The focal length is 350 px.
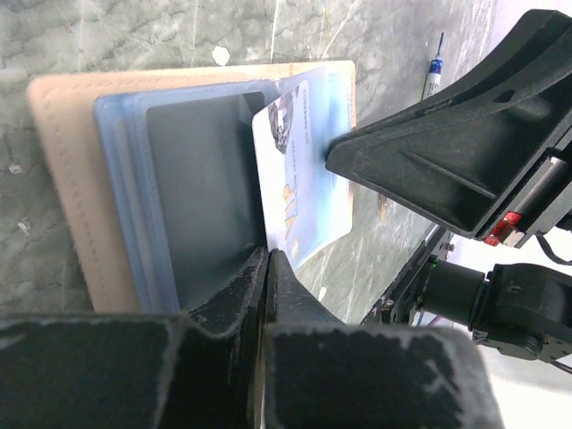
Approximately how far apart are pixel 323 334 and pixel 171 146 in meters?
0.093

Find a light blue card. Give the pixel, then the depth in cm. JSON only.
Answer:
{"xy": [307, 178], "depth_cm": 17.1}

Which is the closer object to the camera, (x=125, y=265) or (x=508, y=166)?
(x=125, y=265)

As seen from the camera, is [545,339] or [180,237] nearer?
[180,237]

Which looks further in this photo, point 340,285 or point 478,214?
point 340,285

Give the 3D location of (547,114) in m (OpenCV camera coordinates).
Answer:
(0.109, -0.042, 0.144)

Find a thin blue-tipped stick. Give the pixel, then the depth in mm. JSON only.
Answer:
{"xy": [436, 62], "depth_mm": 291}

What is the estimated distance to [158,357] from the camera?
0.099 ft

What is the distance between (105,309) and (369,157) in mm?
127

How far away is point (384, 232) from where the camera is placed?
299 millimetres

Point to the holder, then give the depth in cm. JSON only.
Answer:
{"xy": [61, 188], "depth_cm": 9.5}

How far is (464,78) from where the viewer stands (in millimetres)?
175

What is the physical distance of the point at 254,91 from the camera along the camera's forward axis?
0.135 meters

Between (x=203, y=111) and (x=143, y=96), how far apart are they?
2.1 cm

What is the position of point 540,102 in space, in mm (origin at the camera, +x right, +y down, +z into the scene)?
(105, -47, 143)

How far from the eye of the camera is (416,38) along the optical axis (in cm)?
26.1

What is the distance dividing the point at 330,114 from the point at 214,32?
0.078m

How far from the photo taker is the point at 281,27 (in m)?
0.147

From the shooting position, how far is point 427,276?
386mm

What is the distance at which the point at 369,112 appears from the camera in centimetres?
22.8
